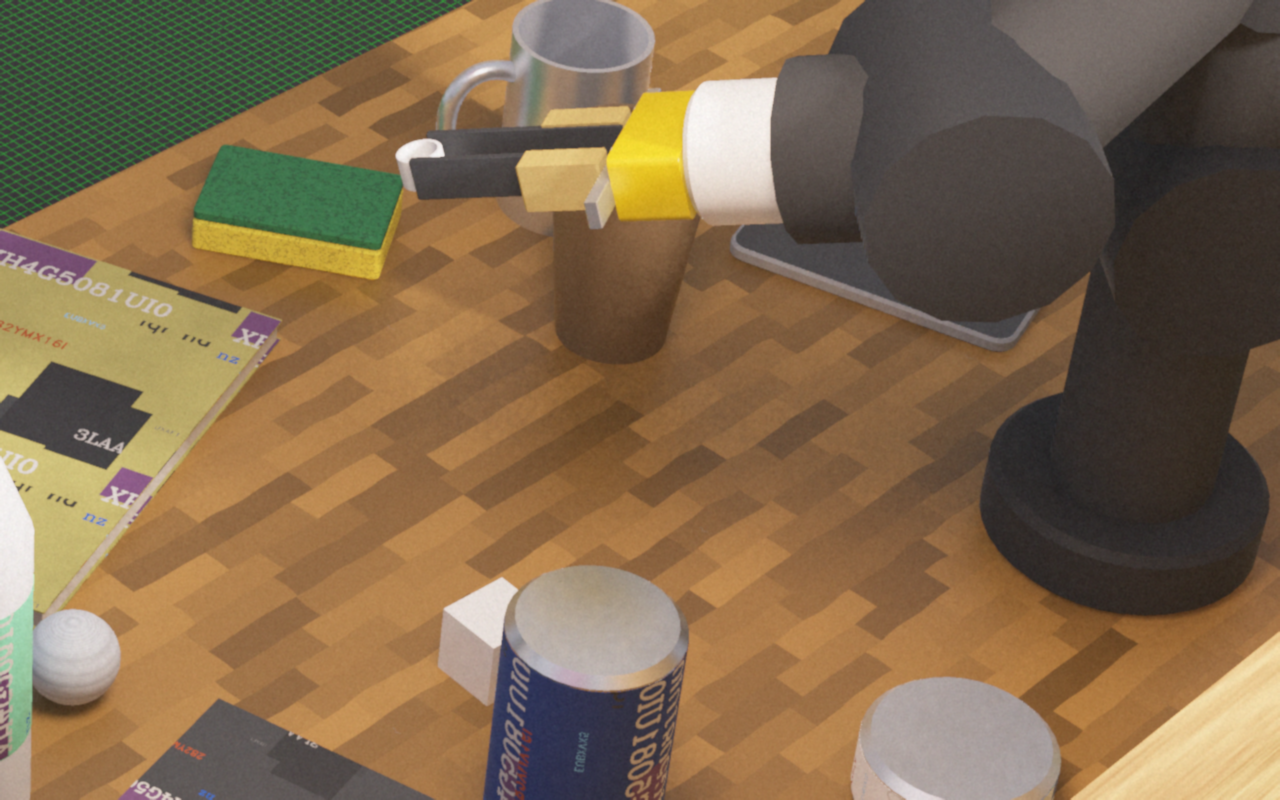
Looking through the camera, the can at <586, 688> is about 1.4 metres away.
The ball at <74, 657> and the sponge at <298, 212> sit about 0.4 metres from each other.
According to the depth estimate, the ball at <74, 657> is 1.5 metres from the camera.
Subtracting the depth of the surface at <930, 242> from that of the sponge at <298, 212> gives 0.4 metres.
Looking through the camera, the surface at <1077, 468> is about 1.7 metres away.
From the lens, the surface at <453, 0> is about 3.6 metres away.
